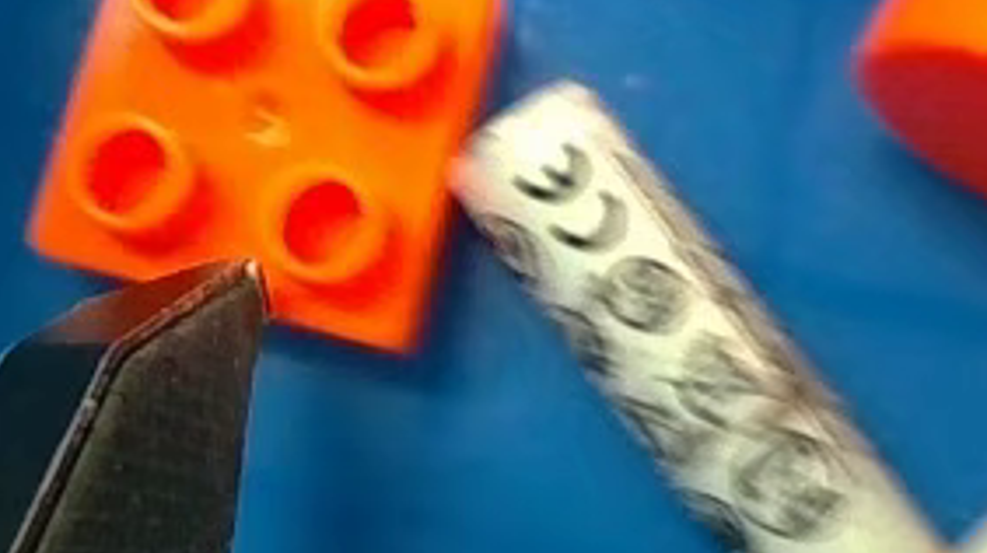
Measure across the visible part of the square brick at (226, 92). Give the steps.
Actual size ≈ 3.2 cm
Edges: (84, 53), (458, 157)
Size in the image = √((458 - 84)² + (157 - 53)²) = 388 px
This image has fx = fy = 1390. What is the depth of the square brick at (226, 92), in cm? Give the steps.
Depth = focal length × actual size / size in the image = 1390 × 3.2 / 388 = 11.5 cm
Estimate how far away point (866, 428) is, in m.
0.12
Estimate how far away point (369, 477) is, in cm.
11.6
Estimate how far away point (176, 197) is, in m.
0.11
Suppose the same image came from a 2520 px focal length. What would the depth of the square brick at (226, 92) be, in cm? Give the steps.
Depth = focal length × actual size / size in the image = 2520 × 3.2 / 388 = 20.8 cm
